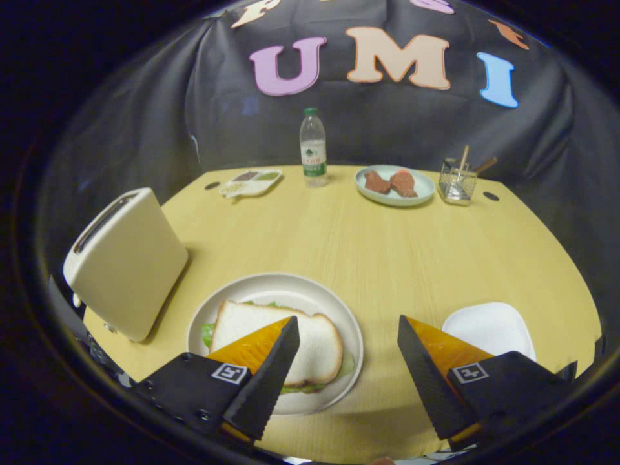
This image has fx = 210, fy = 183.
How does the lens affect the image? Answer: The wide fisheye view curves the scene and leaves the corners dark.
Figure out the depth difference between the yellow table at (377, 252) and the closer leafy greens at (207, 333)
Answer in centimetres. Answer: 11.7 cm
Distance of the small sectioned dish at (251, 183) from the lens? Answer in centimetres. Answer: 57.6 cm
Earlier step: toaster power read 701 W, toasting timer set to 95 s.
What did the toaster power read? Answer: 701 W
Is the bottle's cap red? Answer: No, the cap is green.
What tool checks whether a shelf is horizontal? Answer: A spirit level
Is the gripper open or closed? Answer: Open
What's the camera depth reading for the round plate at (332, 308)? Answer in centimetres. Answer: 23.9 cm
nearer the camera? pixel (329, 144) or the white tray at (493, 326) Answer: the white tray at (493, 326)
